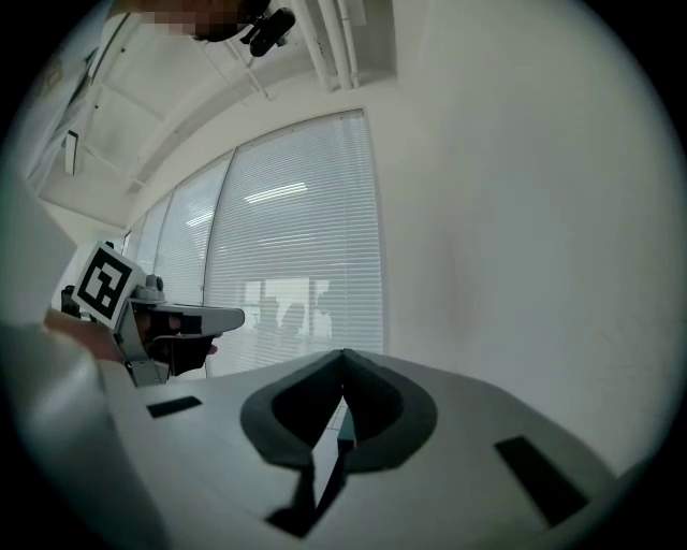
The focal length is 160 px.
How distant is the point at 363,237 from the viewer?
2.255 ft

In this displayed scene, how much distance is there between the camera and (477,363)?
1.414 feet

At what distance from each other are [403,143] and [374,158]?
195 mm

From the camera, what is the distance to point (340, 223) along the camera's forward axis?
0.718m

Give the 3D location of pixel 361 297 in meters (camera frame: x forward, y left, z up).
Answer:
(0.650, -0.070, -0.099)

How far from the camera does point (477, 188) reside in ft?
1.425

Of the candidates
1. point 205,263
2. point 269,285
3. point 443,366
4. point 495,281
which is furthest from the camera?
point 205,263

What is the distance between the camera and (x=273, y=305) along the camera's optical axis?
718 mm

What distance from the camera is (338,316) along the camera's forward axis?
0.655 m

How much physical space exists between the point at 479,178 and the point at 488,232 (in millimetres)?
213

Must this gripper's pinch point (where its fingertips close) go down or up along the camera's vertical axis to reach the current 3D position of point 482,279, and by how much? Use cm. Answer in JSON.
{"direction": "up", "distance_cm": 3.0}

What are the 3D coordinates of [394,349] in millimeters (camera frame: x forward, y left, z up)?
(572, -194, -295)

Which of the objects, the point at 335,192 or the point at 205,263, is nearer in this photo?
the point at 335,192

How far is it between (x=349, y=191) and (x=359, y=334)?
653 mm

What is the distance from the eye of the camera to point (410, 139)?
0.697 metres

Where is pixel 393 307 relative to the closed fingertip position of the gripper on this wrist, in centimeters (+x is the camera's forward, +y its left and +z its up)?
(49.3, -19.7, -8.2)

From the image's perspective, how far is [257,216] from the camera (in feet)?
2.704

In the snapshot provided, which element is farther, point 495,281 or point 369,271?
point 369,271

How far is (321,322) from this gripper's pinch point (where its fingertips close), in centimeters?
58.7

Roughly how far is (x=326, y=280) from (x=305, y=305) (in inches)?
5.70

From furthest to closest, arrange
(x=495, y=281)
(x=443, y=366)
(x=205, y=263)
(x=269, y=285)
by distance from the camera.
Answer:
(x=205, y=263)
(x=269, y=285)
(x=443, y=366)
(x=495, y=281)

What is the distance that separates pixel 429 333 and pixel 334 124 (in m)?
1.315

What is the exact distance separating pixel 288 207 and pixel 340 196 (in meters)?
0.282

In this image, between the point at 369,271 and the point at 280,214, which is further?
the point at 280,214

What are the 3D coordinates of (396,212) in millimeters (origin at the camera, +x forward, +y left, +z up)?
(655, -227, 260)

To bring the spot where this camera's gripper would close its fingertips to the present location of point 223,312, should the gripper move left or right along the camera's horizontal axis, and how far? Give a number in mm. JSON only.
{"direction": "left", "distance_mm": 132}

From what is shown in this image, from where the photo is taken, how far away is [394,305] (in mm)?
599
